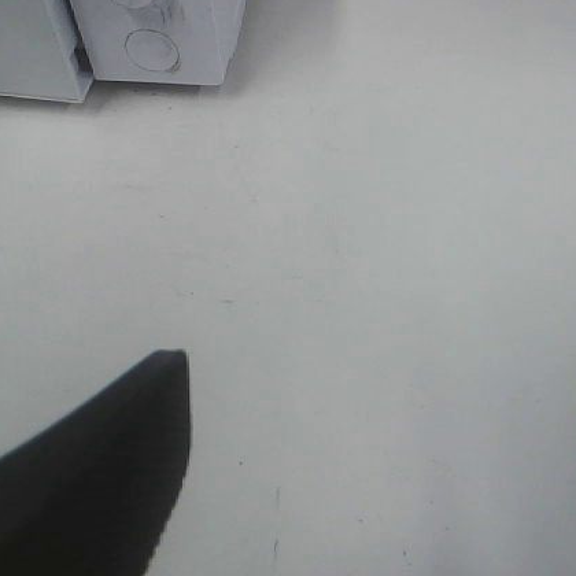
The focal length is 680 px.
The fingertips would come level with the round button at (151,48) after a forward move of 39.5 centimeters.
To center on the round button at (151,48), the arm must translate left.
